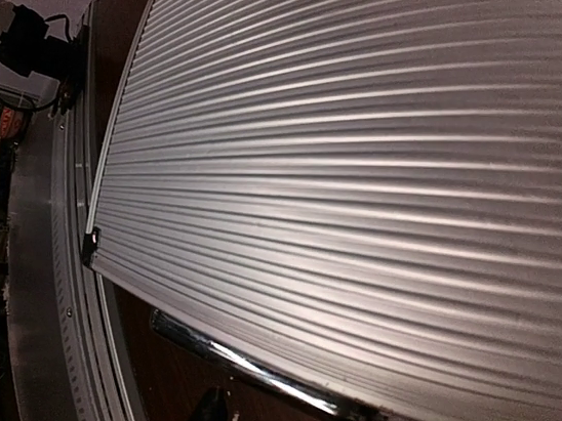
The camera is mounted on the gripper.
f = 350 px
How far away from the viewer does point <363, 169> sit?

73 millimetres

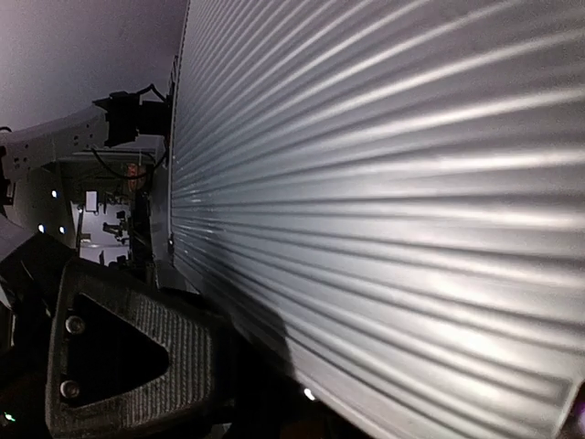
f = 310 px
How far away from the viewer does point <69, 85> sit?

557 millimetres

